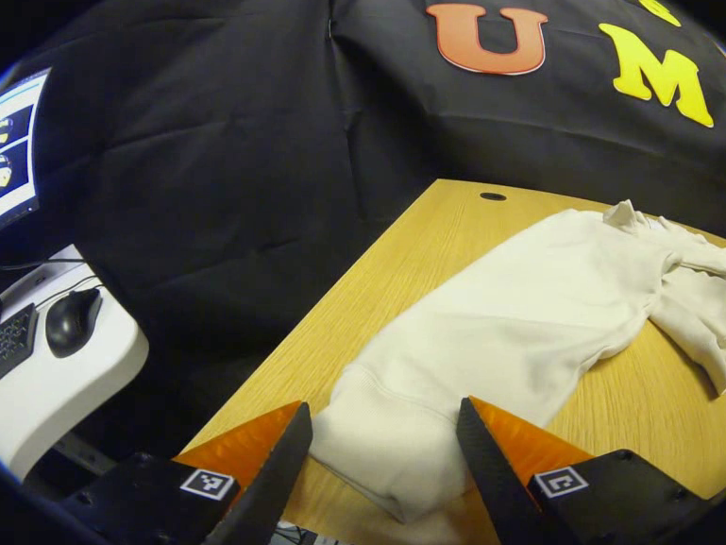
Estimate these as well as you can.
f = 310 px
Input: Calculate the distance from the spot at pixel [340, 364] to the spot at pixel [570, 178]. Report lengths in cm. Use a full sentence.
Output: The direct distance between the spot at pixel [340, 364] and the spot at pixel [570, 178] works out to 71.0 centimeters.
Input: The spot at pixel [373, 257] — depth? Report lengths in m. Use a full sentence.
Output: Seen from the camera, the spot at pixel [373, 257] lies at a depth of 0.319 meters.
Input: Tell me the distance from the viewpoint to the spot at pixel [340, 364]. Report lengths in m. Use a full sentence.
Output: The spot at pixel [340, 364] is at a depth of 0.183 meters.
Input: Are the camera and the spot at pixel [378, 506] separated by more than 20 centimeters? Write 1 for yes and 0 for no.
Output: 0
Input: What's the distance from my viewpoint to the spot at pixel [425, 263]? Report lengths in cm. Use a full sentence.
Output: Measured from the camera, the spot at pixel [425, 263] is 30.0 centimeters away.
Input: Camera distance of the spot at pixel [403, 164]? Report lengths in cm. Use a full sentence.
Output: Looking through the camera, the spot at pixel [403, 164] is about 74.0 centimeters away.
